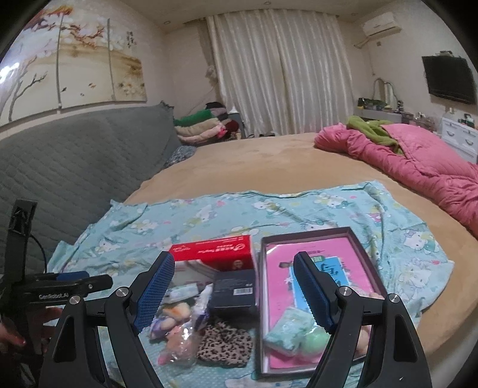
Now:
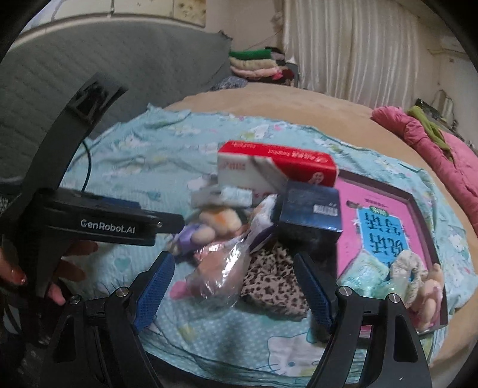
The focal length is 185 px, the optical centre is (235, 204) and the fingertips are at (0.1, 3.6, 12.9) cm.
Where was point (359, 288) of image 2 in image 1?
[280, 340]
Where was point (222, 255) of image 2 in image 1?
[181, 335]
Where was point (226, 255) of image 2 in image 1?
[182, 334]
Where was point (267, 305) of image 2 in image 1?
[214, 361]
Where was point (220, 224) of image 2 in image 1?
[175, 315]
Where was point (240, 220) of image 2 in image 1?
[189, 308]
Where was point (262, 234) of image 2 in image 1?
[198, 320]
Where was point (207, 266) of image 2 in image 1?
[171, 343]
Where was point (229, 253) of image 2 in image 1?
[184, 333]
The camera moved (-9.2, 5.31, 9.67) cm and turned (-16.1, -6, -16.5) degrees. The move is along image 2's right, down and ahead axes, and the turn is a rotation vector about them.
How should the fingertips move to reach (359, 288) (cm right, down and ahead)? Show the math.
In image 1: (280, 340)
Lens distortion: too large to triangulate
Estimated depth ≈ 14.6 cm
Right of the camera ≈ 12.9 cm
Down from the camera ≈ 8.8 cm
Offset = (right, down, depth) − fingertips = (12.9, 8.8, 14.6) − (0.1, 3.6, 12.9) = (12.8, 5.2, 1.7) cm
Would closing now pinch that exact spot? no
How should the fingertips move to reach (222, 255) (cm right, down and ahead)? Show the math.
In image 1: (181, 335)
Lens distortion: too large to triangulate
Estimated depth ≈ 17.2 cm
Right of the camera ≈ -1.2 cm
Down from the camera ≈ 4.9 cm
Offset = (right, down, depth) − fingertips = (-1.2, 4.9, 17.2) − (0.1, 3.6, 12.9) = (-1.3, 1.3, 4.3) cm
Would closing now pinch that exact spot? no
